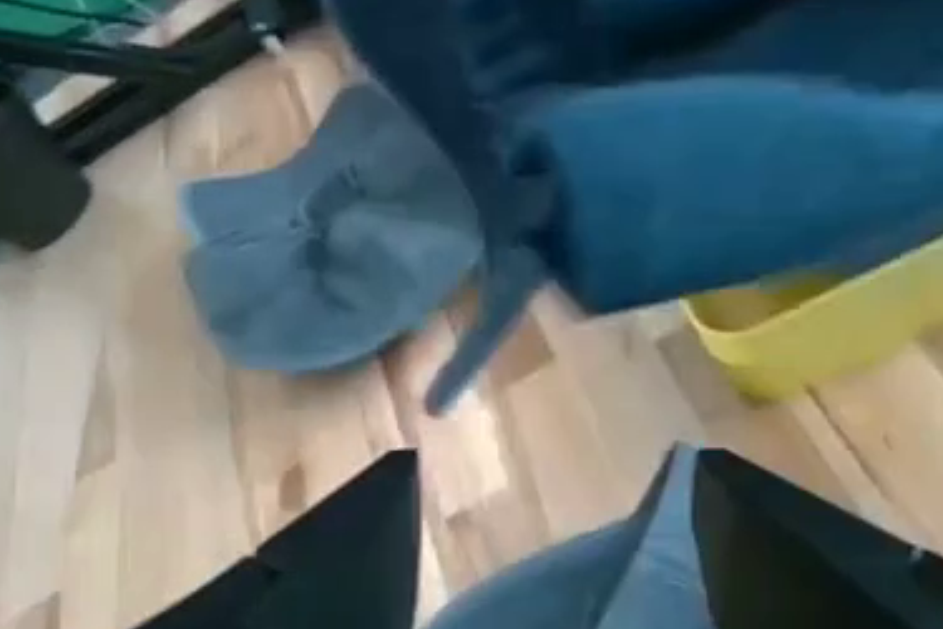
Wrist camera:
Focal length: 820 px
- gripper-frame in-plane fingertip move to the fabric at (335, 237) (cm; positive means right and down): [-10.6, 5.9]
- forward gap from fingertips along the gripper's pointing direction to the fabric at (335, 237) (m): 0.389
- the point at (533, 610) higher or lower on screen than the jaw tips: lower
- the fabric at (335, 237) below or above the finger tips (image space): above
